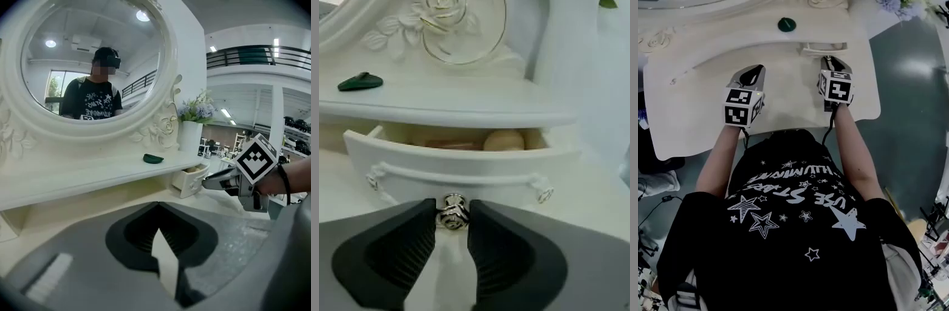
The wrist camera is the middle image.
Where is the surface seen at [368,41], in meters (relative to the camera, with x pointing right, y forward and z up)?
(-0.156, 0.182, 0.162)

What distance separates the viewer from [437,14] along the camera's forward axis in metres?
0.155

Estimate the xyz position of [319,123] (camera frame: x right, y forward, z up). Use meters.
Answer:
(-0.298, 0.245, 0.049)

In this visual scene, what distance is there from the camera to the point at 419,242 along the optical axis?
0.314ft

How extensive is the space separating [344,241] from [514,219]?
3.07 inches

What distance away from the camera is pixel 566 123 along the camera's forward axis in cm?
13.4

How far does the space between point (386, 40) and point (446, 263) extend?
0.270 m

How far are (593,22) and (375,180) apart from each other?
0.295m

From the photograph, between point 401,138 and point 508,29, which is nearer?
point 401,138

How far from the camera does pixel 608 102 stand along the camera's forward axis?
25.9 centimetres

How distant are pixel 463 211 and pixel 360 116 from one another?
110 mm

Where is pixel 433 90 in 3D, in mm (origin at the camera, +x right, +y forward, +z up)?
(-41, 155, 64)

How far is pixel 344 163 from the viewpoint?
18.4 cm

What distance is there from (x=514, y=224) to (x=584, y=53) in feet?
0.765

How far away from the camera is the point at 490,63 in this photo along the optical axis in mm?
205

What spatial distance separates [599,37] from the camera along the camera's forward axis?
0.621 feet

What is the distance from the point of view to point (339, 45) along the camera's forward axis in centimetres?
17.4

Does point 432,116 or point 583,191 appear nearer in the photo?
point 432,116

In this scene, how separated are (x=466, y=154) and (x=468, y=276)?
0.285 feet

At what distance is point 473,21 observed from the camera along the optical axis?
0.556 ft

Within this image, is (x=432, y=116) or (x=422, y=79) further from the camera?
(x=422, y=79)
